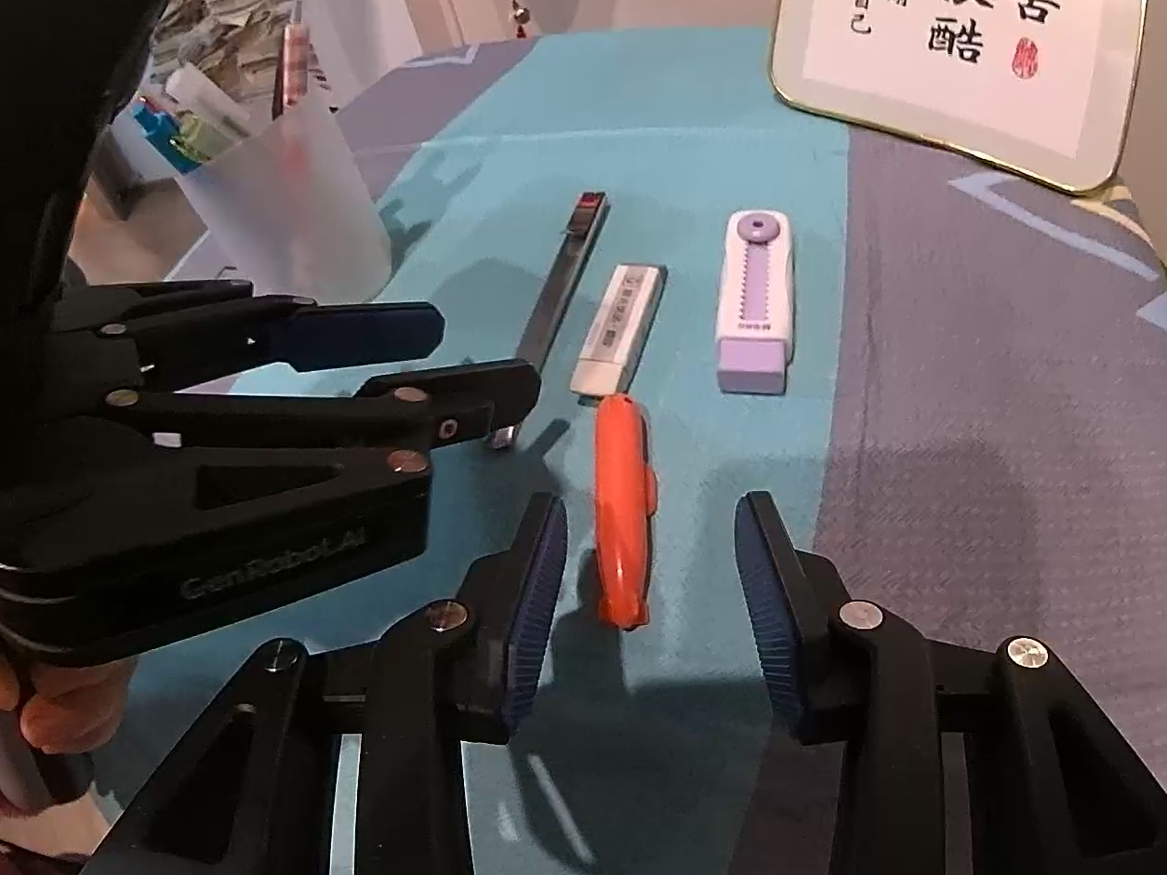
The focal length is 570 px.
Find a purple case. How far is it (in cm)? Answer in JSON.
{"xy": [754, 301], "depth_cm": 18.0}
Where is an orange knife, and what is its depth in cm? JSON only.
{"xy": [623, 508], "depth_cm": 14.5}
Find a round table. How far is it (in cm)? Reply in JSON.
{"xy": [1026, 375], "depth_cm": 16.0}
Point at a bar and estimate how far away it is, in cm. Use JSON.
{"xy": [560, 279], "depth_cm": 21.7}
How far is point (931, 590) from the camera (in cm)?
12.5
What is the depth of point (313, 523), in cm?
7.0
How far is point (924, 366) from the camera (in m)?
0.170
